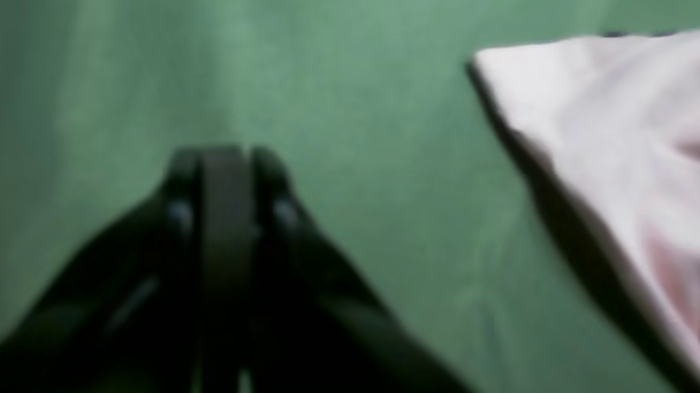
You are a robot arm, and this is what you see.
| the surface at (265, 46)–the surface at (666, 33) distance | 17.6 centimeters. |
| the surface at (265, 46) range from camera | 21.9 centimeters. |
| true distance the surface at (396, 247) to the surface at (395, 86) | 6.0 centimeters. |
| the surface at (395, 86) distance from lens | 23.5 centimeters. |
| spatial distance the surface at (659, 176) to the surface at (607, 86) | 4.0 centimeters. |
